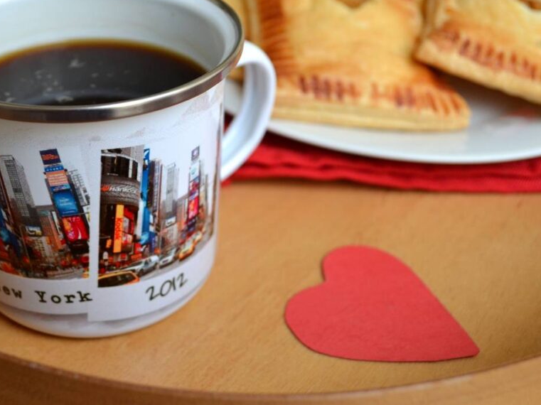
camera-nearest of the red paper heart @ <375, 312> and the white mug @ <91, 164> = The white mug
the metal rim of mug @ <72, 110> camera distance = 29.9 cm
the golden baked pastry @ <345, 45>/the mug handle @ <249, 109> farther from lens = The golden baked pastry
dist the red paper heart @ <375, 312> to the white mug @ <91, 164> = 10.3 cm
